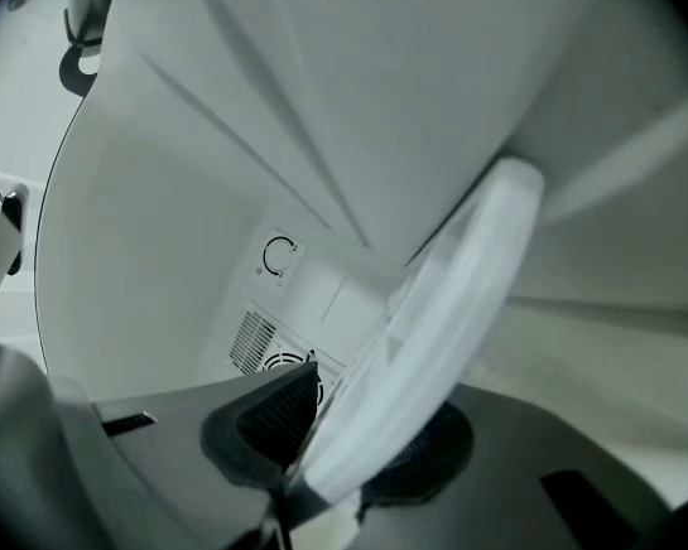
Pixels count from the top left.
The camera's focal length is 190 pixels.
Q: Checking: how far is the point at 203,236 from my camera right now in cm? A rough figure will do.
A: 16
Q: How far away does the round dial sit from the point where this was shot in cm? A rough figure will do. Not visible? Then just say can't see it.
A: 21
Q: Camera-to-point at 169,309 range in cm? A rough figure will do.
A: 16
